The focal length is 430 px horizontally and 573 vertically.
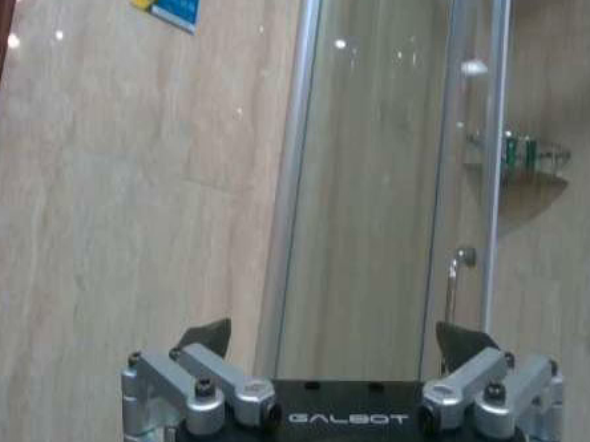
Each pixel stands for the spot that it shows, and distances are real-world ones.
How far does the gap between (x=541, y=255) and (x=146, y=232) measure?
44.15 inches

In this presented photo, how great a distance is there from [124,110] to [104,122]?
36 mm

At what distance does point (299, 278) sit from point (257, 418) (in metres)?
0.796

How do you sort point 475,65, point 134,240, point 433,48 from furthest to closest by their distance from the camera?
point 134,240, point 433,48, point 475,65

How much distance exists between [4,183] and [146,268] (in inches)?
9.29

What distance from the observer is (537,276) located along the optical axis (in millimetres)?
1263

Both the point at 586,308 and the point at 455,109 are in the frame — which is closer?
the point at 455,109

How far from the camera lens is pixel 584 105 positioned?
1239 millimetres

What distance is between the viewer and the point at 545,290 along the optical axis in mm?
1238

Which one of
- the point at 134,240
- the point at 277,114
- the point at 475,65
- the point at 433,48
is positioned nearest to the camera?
the point at 475,65

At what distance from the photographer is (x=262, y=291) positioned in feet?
2.993

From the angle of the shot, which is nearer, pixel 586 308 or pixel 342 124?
pixel 342 124

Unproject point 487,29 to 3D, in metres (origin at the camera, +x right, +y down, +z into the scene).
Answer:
(0.289, -0.215, 0.621)

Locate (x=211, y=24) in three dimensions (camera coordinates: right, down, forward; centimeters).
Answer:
(-16.1, -28.9, 83.5)

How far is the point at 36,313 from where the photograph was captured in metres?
0.691

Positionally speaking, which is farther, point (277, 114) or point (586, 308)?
point (586, 308)

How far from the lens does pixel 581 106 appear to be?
1245 mm

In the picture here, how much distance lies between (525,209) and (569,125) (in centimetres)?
22.9

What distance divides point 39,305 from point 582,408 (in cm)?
126.6

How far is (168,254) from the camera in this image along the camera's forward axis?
800mm

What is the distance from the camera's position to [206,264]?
84.4 centimetres

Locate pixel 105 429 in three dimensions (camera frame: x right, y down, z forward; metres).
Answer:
(-0.317, 0.263, 0.751)

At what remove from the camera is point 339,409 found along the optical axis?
0.433ft
